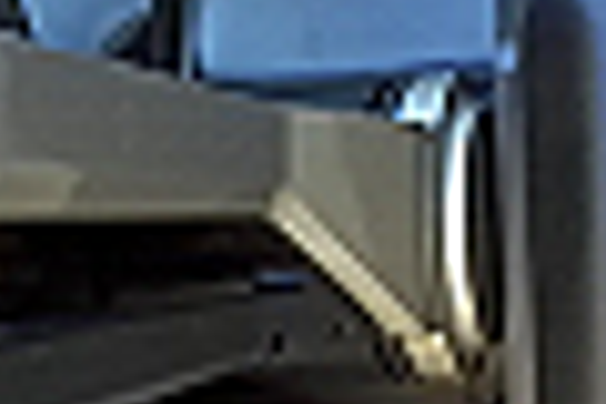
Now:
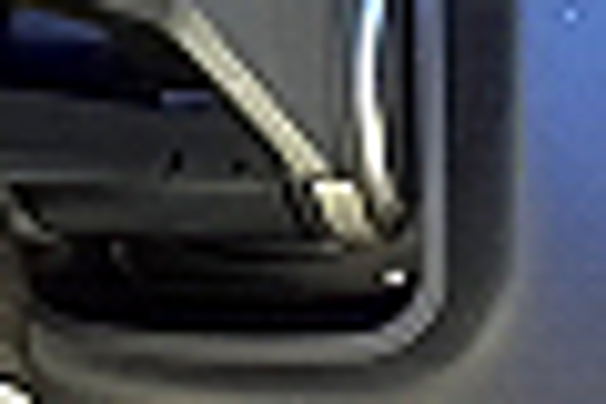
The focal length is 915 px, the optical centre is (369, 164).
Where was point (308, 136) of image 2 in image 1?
[398, 297]
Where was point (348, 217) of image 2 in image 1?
[438, 366]
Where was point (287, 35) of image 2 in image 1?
[382, 197]
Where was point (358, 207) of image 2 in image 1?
[449, 358]
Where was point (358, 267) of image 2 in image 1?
[447, 400]
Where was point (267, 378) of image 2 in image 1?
out of view
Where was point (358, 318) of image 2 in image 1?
out of view
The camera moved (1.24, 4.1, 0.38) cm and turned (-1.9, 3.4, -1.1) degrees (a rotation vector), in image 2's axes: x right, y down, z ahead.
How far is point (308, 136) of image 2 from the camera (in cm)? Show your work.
In image 1: (398, 297)
Lens distortion: small
Corrected for the turn = (398, 297) rotated by (1.9, -3.4, 1.1) degrees = (341, 266)
Disparity in y = 266 − 136 = 130 px
Pixels from centre = 266 − 164 = 102 px
Depth = (focal length × move down − pixels from centre × move ahead) ÷ disparity = (915 × 4.1 − 102 × 0.38) ÷ 130 = (3751.5 − 38.76) ÷ 130 = 3712.74 ÷ 130 = 28.6 cm
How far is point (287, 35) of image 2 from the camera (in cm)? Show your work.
In image 1: (382, 197)
Lens distortion: small
Corrected for the turn = (382, 197) rotated by (1.9, -3.4, 1.1) degrees = (327, 166)
Disparity in y = 166 − 35 = 131 px
Pixels from centre = 166 − 164 = 2 px
Depth = (focal length × move down − pixels from centre × move ahead) ÷ disparity = (915 × 4.1 − 2 × 0.38) ÷ 131 = (3751.5 − 0.76) ÷ 131 = 3750.74 ÷ 131 = 28.6 cm
